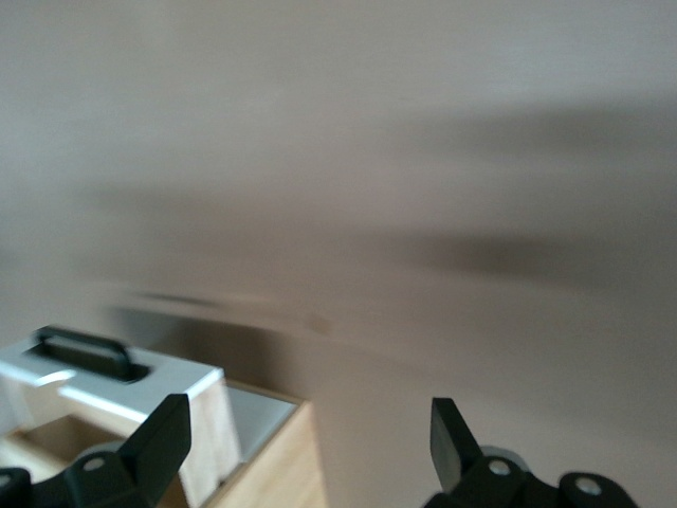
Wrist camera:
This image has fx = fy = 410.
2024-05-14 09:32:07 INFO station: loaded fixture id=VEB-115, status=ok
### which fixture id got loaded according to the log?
VEB-115

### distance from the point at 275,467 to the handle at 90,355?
9.3 inches

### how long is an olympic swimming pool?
50 metres

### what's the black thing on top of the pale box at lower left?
a black handle

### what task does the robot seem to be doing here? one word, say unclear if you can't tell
unclear

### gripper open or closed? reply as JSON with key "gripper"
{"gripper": "open"}

